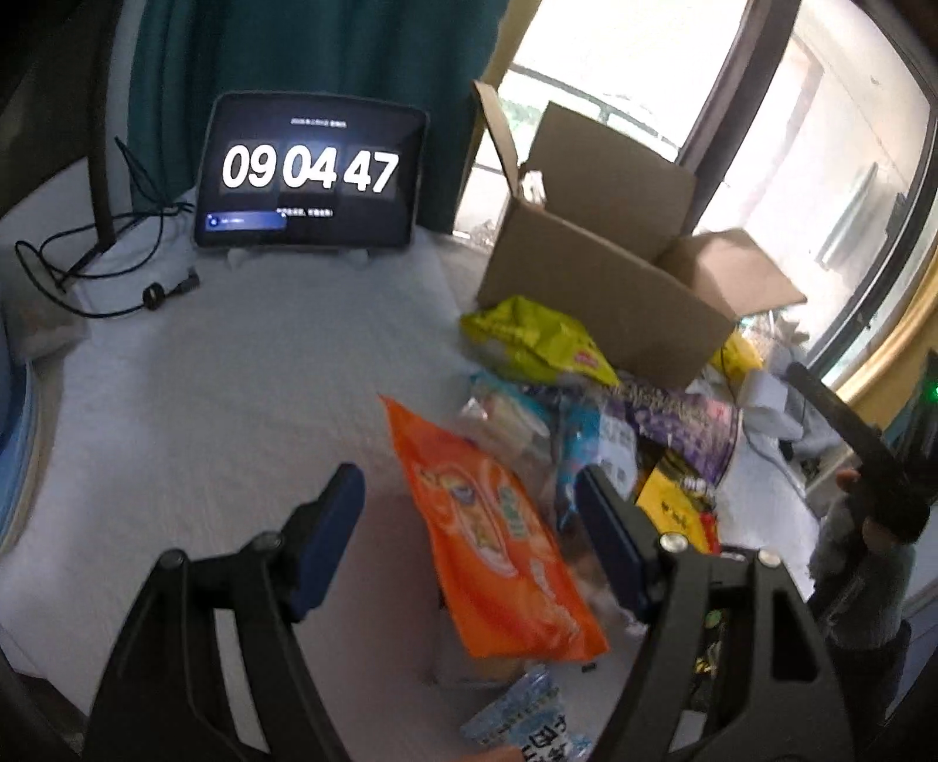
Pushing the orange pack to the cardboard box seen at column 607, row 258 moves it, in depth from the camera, farther
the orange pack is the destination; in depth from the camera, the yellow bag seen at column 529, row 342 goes closer
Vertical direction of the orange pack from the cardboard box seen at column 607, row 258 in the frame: down
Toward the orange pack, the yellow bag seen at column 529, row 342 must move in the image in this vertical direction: down.
